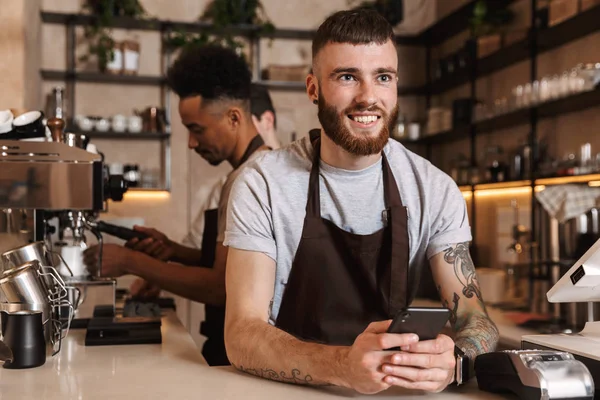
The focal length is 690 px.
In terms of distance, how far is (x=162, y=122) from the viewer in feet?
17.7

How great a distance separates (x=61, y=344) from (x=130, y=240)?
0.82m

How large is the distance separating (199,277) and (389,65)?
0.98m

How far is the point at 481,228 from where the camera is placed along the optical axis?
520 centimetres

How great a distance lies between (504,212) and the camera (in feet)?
15.6

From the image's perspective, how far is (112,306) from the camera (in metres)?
2.14

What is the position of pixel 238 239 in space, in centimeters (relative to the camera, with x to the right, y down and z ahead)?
(-14, 9, 153)

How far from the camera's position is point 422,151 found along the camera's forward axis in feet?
19.8

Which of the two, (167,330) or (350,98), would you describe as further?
(167,330)

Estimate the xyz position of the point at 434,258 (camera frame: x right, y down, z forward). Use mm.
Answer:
(315, 137, 1616)

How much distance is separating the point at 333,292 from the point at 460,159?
12.4 ft

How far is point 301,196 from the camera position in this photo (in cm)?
163

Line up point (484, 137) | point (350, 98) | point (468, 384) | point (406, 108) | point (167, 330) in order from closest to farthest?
point (468, 384) < point (350, 98) < point (167, 330) < point (484, 137) < point (406, 108)

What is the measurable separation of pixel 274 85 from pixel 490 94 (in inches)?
67.9

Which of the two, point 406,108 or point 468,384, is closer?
point 468,384

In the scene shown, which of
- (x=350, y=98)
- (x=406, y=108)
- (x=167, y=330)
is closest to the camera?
(x=350, y=98)

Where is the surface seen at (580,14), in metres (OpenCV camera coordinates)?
(1.48, -0.98, 3.64)

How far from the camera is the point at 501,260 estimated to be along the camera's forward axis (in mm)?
4809

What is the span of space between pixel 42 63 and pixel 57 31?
283 mm

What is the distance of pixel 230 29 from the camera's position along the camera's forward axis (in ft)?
18.2

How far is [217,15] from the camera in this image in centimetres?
544

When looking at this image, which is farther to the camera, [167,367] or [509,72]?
[509,72]

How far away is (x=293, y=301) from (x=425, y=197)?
395 mm
